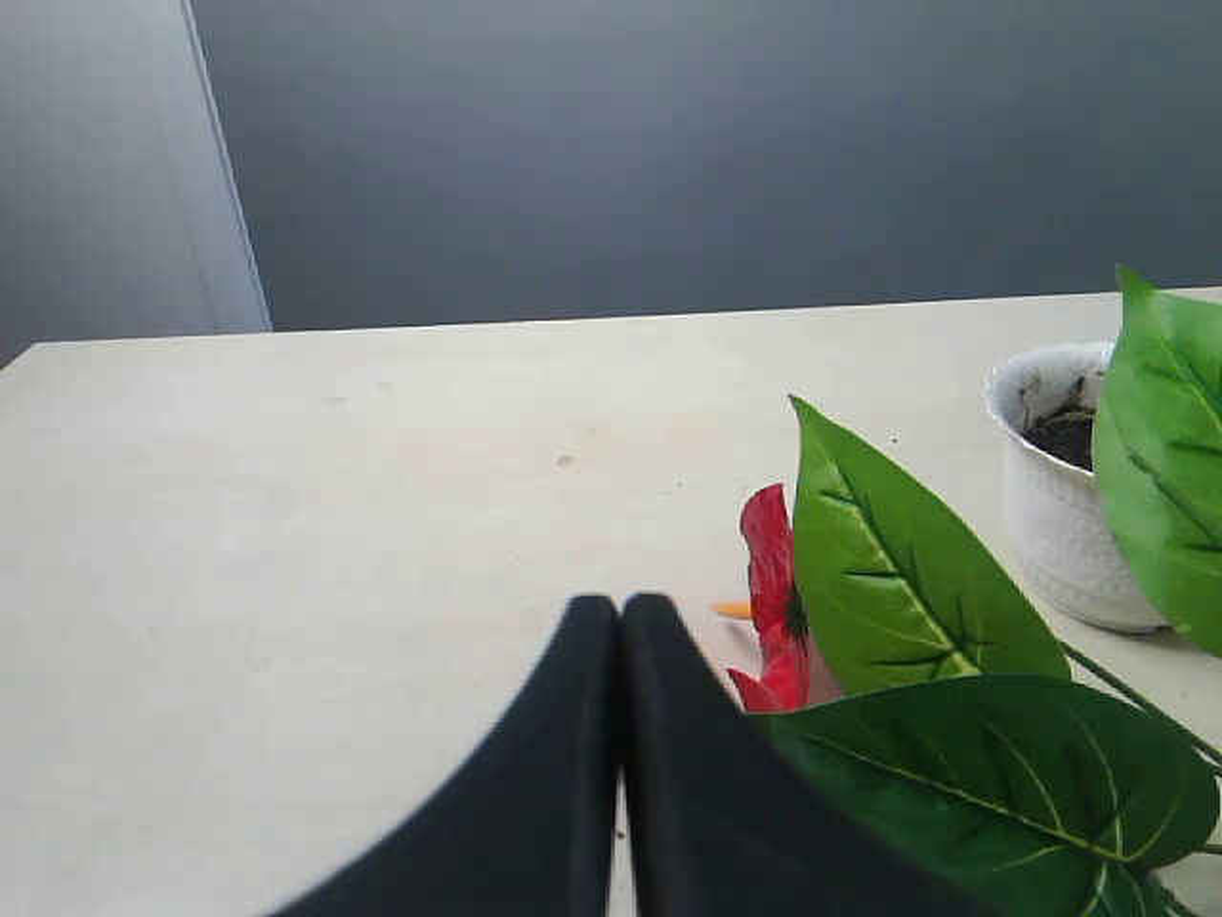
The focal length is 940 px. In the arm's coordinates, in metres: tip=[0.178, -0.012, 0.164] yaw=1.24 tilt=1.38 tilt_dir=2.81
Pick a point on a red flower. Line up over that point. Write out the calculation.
Red flower: at (770, 606)
Going straight down, the gripper lands: below the picture
Error right in the picture: about 0.058 m
Error up in the picture: about 0.181 m
Picture right, in the arm's axes = (cos(yaw), sin(yaw)) = (cos(1.24), sin(1.24)) = (0.325, 0.946)
Picture up, in the arm's axes = (-sin(yaw), cos(yaw)) = (-0.946, 0.325)
Move = error right * picture right + error up * picture up = 0.058 * (0.325, 0.946) + 0.181 * (-0.946, 0.325) = (-0.152, 0.114) m
New position = tip + move = (0.178, -0.012) + (-0.152, 0.114) = (0.026, 0.102) m
Distance to move = sqrt((-0.152)^2 + 0.114^2) = 0.190 m
Lined up before the move (within 0.02 m)? 0.190 >= 0.02, so no
